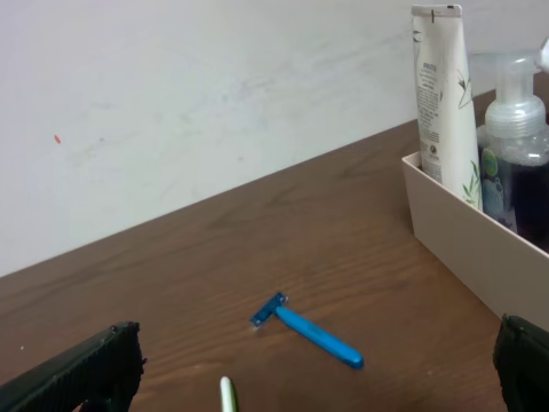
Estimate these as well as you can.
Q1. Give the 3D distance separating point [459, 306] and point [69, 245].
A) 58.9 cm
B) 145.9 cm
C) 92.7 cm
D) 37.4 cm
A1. A

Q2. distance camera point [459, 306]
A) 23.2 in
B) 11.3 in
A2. B

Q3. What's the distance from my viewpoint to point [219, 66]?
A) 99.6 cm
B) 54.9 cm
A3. B

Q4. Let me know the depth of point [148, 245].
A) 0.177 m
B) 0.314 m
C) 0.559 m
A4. C

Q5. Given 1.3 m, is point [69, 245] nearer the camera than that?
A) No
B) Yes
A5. B

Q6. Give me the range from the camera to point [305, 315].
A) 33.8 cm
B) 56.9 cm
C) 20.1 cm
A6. A

